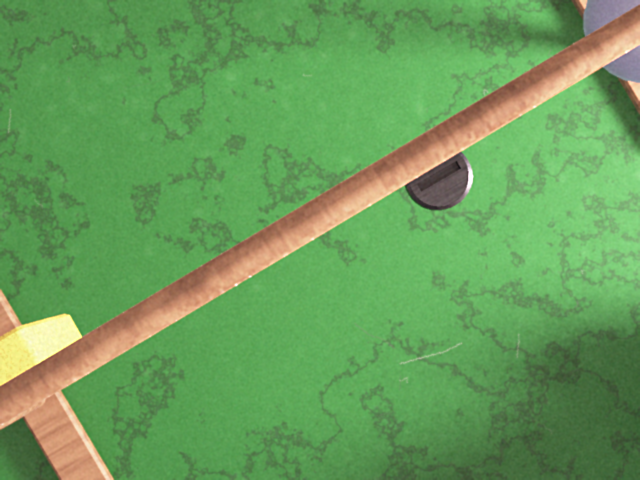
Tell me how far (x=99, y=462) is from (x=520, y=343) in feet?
0.990

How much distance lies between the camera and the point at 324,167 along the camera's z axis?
0.851m

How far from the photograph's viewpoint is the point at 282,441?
33.47 inches

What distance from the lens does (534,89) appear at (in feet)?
1.672

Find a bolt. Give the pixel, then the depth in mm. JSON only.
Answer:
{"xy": [442, 184], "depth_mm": 551}

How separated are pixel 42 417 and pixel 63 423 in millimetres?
15

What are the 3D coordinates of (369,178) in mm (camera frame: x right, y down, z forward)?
(21, -26, 510)

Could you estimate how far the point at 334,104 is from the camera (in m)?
0.851

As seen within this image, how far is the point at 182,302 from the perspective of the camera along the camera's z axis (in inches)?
20.06

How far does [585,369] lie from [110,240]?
342 mm

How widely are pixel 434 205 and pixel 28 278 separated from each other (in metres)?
0.395

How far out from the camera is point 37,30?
0.852 meters

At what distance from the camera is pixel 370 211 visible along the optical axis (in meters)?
0.851

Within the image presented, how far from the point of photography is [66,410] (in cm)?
83.9

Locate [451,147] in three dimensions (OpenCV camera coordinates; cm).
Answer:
(5.5, -3.9, 51.1)

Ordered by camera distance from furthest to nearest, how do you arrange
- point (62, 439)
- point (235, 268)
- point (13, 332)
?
point (62, 439), point (13, 332), point (235, 268)

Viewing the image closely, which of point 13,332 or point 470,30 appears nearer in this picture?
point 13,332
